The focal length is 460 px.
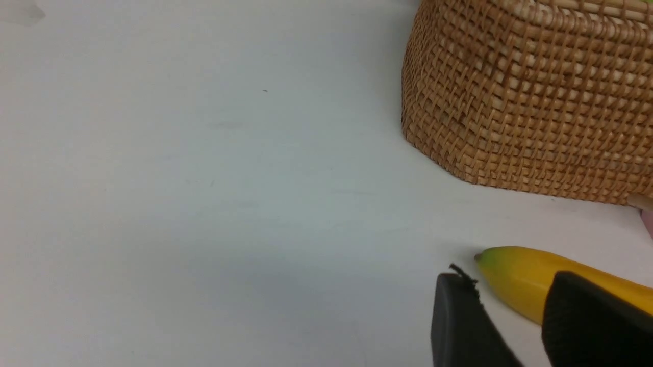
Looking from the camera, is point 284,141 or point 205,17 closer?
point 284,141

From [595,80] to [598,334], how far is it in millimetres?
199

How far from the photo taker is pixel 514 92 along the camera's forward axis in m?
0.260

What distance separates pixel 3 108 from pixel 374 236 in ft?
0.804

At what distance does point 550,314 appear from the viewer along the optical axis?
4.55 inches

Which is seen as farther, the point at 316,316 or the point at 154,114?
the point at 154,114

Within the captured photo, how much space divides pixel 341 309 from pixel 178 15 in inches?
12.11

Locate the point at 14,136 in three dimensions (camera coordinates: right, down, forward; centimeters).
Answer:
(-18.8, -3.2, 27.6)

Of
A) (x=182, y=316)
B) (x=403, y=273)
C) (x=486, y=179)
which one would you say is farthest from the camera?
(x=486, y=179)

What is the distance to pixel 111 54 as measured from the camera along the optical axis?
0.347 meters

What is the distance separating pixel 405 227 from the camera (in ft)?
0.886

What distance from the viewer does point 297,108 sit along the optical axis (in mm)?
335

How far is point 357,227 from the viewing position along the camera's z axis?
0.265 meters

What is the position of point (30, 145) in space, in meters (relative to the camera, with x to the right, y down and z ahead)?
(-0.176, -0.026, 0.272)

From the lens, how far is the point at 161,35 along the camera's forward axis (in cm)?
37.6

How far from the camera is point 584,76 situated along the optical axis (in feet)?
0.821

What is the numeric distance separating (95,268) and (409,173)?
190 millimetres

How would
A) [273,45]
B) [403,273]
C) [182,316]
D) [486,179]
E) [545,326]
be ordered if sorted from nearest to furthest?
[545,326]
[182,316]
[403,273]
[486,179]
[273,45]

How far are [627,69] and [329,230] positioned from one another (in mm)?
181

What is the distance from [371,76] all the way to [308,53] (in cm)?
5.8

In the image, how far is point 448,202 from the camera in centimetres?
29.0

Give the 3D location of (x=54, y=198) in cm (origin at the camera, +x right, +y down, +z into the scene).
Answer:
(-14.7, 0.5, 24.8)

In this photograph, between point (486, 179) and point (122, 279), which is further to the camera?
point (486, 179)
